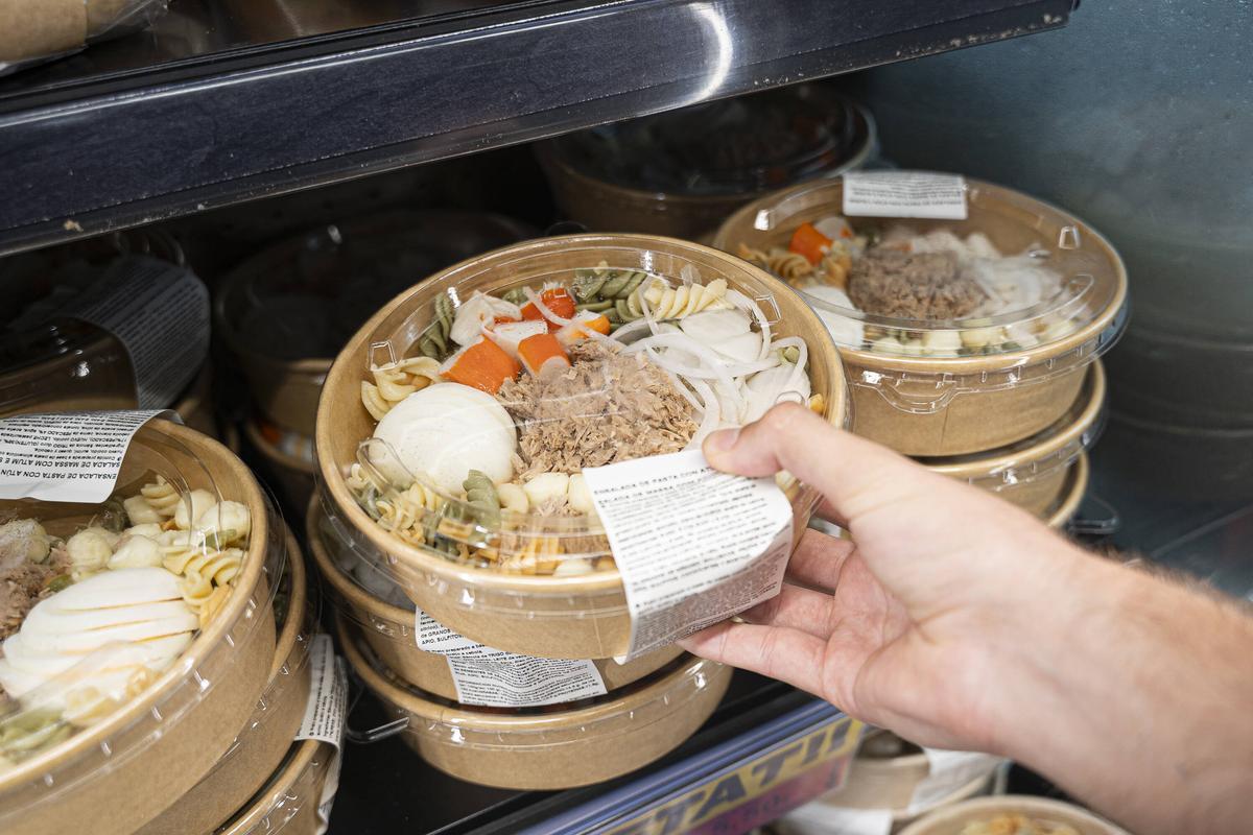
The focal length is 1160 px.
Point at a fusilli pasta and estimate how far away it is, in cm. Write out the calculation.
Pixel: (682, 299)
Edges: (631, 302), (726, 294)
Size in the image = √((726 − 631)² + (302 − 294)²) = 95 px
True size ≈ 3.1 cm
Depth = focal length × true size / size in the image = 1160 × 3.1 / 95 = 37.9 cm
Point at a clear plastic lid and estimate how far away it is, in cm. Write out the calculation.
Pixel: (556, 394)
Edges: (322, 469), (807, 311)
Size in the image = √((807 − 322)² + (469 − 311)²) = 510 px
True size ≈ 15.3 cm
Depth = focal length × true size / size in the image = 1160 × 15.3 / 510 = 34.8 cm
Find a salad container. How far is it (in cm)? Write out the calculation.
Pixel: (524, 534)
Edges: (362, 550), (783, 287)
Size in the image = √((783 − 362)² + (550 − 287)²) = 496 px
True size ≈ 14.1 cm
Depth = focal length × true size / size in the image = 1160 × 14.1 / 496 = 33.0 cm
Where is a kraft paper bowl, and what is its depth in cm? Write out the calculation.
Pixel: (496, 591)
Edges: (399, 579), (733, 257)
Size in the image = √((733 − 399)² + (579 − 257)²) = 464 px
True size ≈ 12.8 cm
Depth = focal length × true size / size in the image = 1160 × 12.8 / 464 = 32.0 cm
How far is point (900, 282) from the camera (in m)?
0.436
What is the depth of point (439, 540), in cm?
30.9
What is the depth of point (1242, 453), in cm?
49.7
